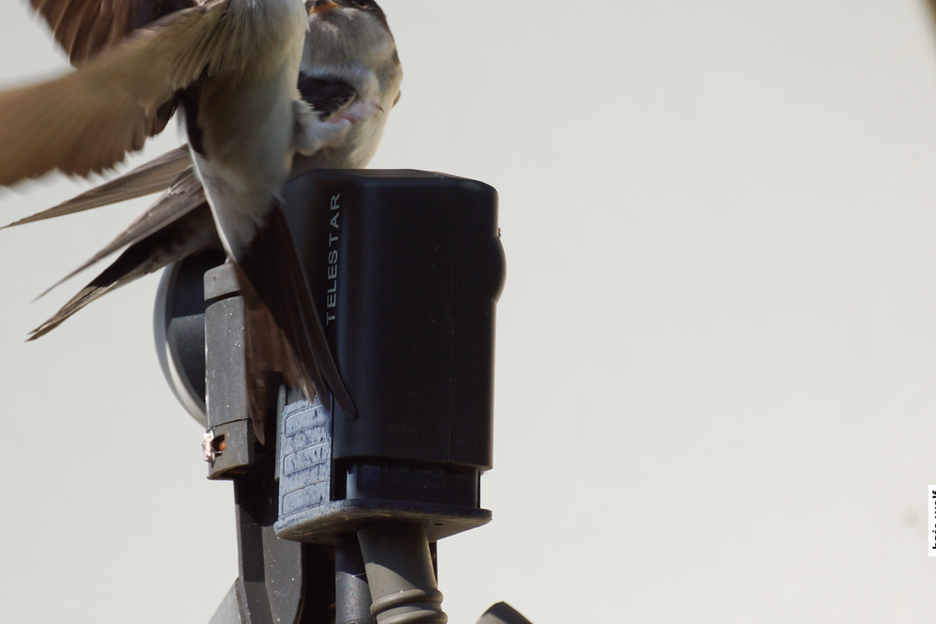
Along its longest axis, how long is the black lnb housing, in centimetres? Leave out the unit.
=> 8.5
